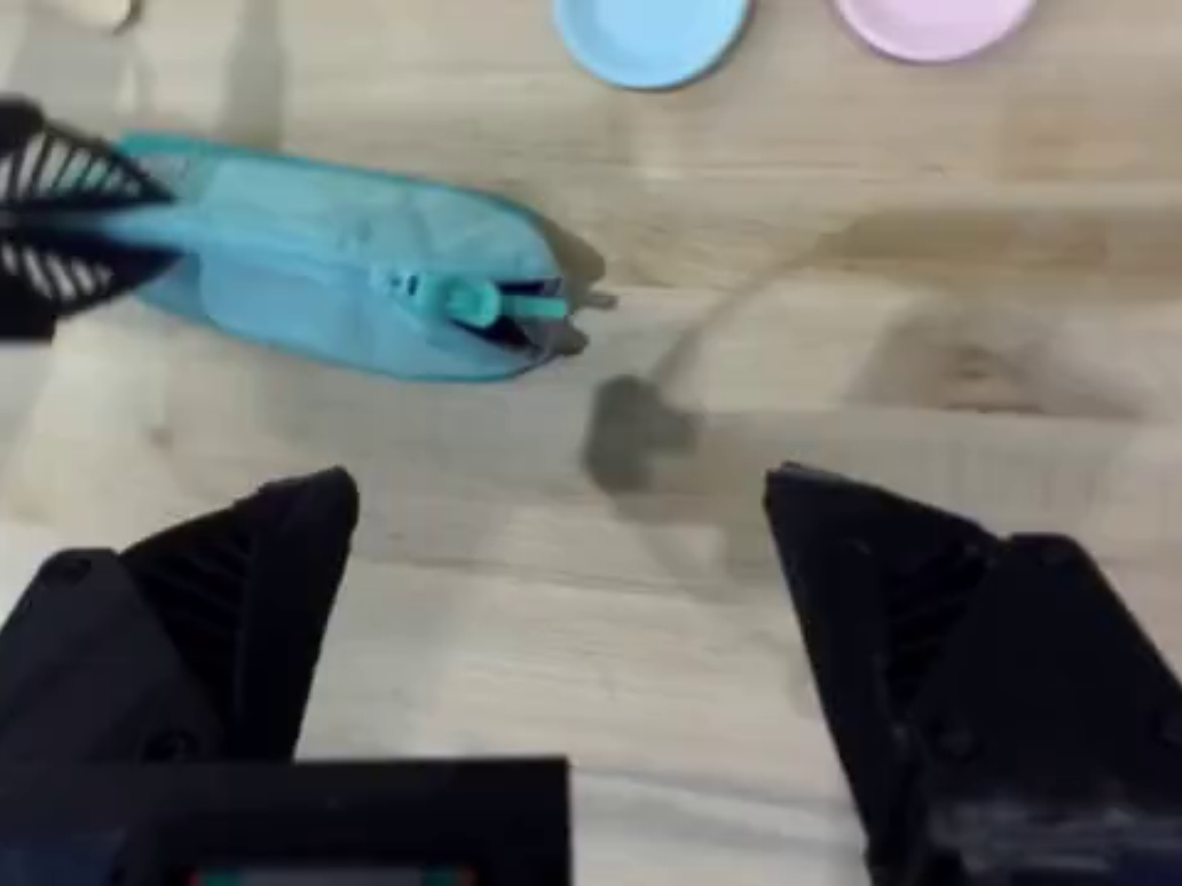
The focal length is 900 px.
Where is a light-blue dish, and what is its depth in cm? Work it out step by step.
Position in the image: (646, 45)
Edge pixels: (567, 44), (730, 44)
Apparent size = 730 − 567 = 163 px
Actual size ≈ 6.6 cm
Depth = focal length × actual size ÷ apparent size = 900 × 6.6 ÷ 163 = 36.4 cm
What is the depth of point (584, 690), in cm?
41.4
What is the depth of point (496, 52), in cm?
39.6
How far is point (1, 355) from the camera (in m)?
0.466
